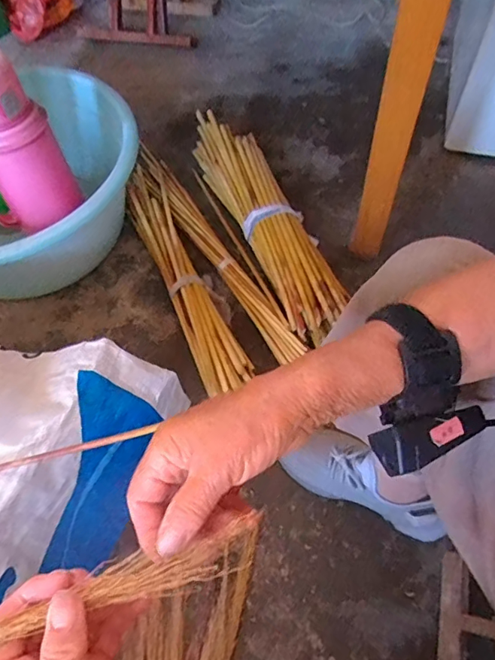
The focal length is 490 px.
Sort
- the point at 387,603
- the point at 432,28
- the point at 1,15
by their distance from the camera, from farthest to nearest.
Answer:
1. the point at 1,15
2. the point at 387,603
3. the point at 432,28

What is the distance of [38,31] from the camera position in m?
1.235

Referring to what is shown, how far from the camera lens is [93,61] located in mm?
1193

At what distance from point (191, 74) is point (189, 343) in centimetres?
73.7

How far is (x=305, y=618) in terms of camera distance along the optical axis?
612mm

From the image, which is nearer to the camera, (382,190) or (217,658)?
(217,658)

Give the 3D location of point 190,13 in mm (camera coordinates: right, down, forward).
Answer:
(-145, -805, 1242)

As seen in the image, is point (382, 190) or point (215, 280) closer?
point (382, 190)

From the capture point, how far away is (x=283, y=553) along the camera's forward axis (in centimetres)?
64.8

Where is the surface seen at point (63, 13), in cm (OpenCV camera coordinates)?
(-47.3, -81.5, 125.4)

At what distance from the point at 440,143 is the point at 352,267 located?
32.1 cm

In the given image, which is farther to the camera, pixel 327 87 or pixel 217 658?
pixel 327 87

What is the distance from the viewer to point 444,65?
1.080 meters

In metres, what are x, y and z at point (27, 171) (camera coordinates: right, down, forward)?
(-0.323, -0.233, 0.717)

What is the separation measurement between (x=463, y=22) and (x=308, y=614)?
3.791ft

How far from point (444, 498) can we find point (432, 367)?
188 millimetres

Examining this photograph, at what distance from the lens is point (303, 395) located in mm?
269

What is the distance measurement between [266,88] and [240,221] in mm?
420

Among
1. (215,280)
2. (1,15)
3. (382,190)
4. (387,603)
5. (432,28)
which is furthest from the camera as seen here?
(1,15)

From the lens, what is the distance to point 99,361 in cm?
51.8

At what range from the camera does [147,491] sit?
27.3 centimetres

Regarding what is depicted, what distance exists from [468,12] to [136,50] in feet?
2.478

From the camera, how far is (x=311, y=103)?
3.525 ft
